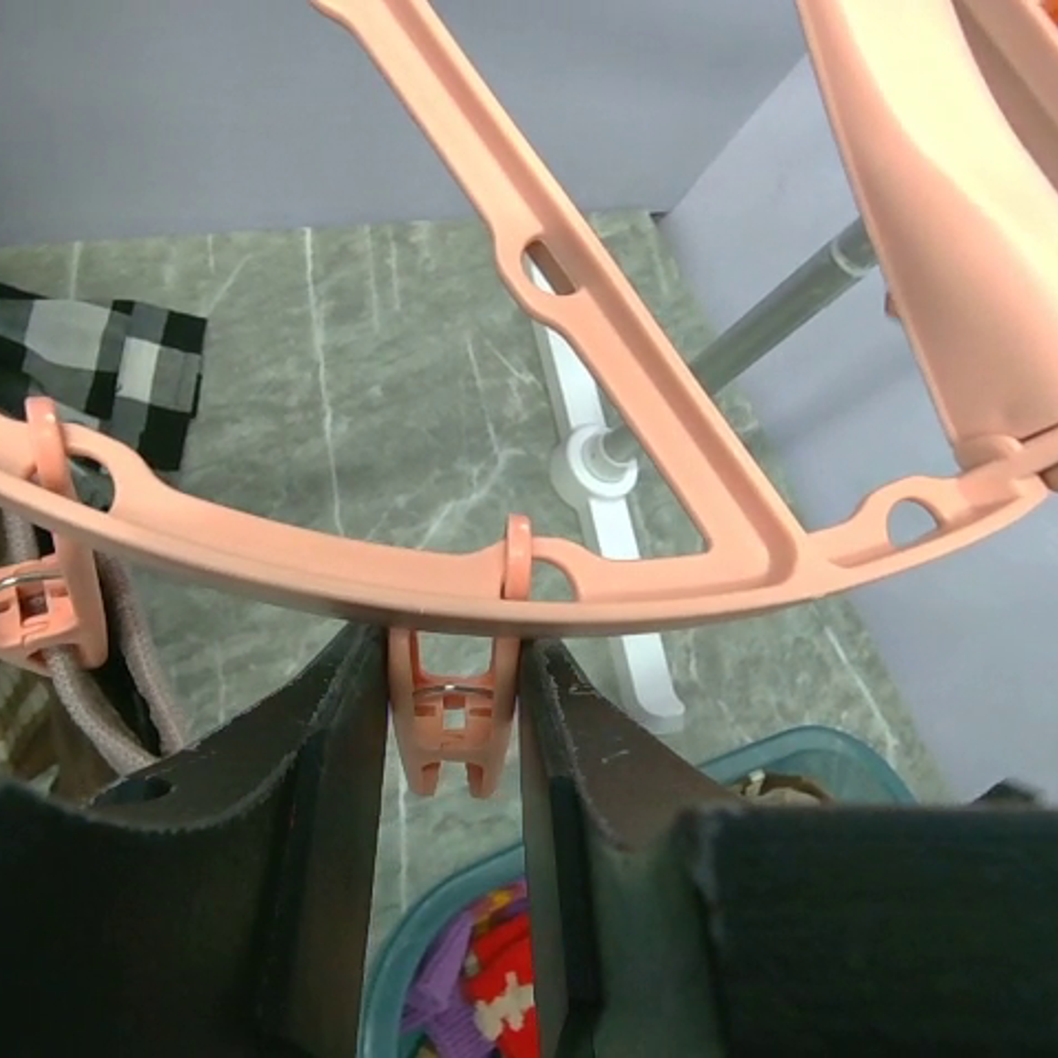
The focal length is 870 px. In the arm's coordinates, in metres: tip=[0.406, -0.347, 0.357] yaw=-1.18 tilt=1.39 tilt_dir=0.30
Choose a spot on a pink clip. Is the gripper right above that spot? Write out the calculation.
Pink clip: pixel (7, 611)
Spot straight below the gripper: (458, 637)
Offset right in the image: about -0.071 m
Offset up in the image: about -0.001 m
Image right, in the arm's axes = (cos(yaw), sin(yaw)) = (cos(-1.18), sin(-1.18)) = (0.381, -0.925)
Image up, in the arm's axes = (-sin(yaw), cos(yaw)) = (0.925, 0.381)
Move = offset right * image right + offset up * image up = -0.071 * (0.381, -0.925) + (-0.001) * (0.925, 0.381) = (-0.028, 0.065) m
Goal = tip + move = (0.406, -0.347) + (-0.028, 0.065) = (0.378, -0.282) m
Distance to move = sqrt((-0.028)^2 + 0.065^2) = 0.071 m
Lined up (within 0.02 m)? 0.071 >= 0.02, so no
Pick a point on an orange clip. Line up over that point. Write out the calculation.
Orange clip: pixel (424, 699)
Spot straight below the gripper: (458, 637)
Offset right in the image: about -0.007 m
Offset up in the image: about -0.012 m
Image right, in the arm's axes = (cos(yaw), sin(yaw)) = (cos(-1.18), sin(-1.18)) = (0.381, -0.925)
Image up, in the arm's axes = (-sin(yaw), cos(yaw)) = (0.925, 0.381)
Move = offset right * image right + offset up * image up = -0.007 * (0.381, -0.925) + (-0.012) * (0.925, 0.381) = (-0.014, 0.002) m
Goal = tip + move = (0.406, -0.347) + (-0.014, 0.002) = (0.392, -0.345) m
Distance to move = sqrt((-0.014)^2 + 0.002^2) = 0.014 m
Lined up already (within 0.02 m)? 0.014 < 0.02, so yes
